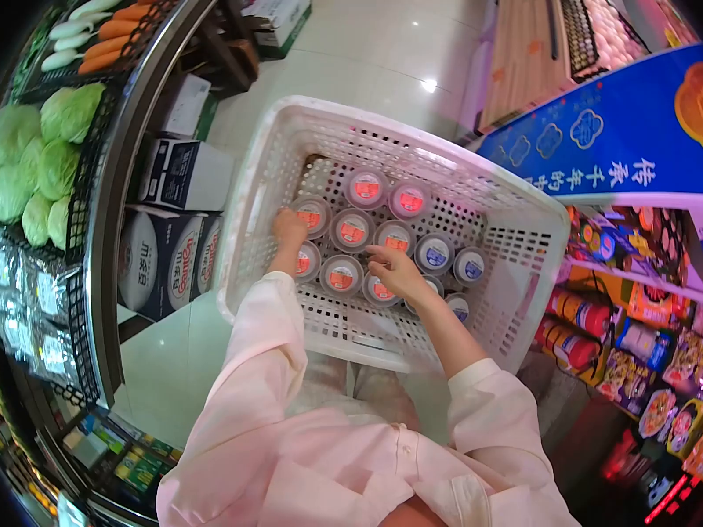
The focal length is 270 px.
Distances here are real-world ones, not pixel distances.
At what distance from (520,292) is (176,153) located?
3.618 ft

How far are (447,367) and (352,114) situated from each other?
1.276 feet

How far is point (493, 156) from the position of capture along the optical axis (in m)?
0.73

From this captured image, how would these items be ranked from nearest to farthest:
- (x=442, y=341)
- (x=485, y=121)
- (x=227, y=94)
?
(x=442, y=341) < (x=485, y=121) < (x=227, y=94)

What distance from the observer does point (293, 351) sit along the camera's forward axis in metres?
0.27

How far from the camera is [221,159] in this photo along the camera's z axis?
99.7 centimetres

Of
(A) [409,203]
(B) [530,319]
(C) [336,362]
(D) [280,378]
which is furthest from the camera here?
(C) [336,362]

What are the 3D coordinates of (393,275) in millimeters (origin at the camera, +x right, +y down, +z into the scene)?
(64, 18, 411)

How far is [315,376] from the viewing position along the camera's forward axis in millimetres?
624

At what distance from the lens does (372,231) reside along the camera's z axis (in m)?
0.59

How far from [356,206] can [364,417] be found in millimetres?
434

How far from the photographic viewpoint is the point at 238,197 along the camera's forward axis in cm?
36.5

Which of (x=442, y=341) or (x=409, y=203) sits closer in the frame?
(x=442, y=341)

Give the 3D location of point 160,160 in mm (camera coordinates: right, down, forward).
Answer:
(-694, -382, 747)

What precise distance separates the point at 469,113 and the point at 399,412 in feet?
3.85

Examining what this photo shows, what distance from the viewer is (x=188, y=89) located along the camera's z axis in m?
0.76

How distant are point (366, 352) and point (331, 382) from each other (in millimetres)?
266

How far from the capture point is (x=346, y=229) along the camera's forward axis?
0.58m

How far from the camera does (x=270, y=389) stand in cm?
22.1

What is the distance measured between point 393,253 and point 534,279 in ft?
0.97

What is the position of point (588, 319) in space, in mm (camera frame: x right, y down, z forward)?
(929, 210, 739)

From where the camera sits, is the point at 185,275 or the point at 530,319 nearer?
the point at 530,319

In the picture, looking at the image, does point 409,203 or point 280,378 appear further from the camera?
point 409,203
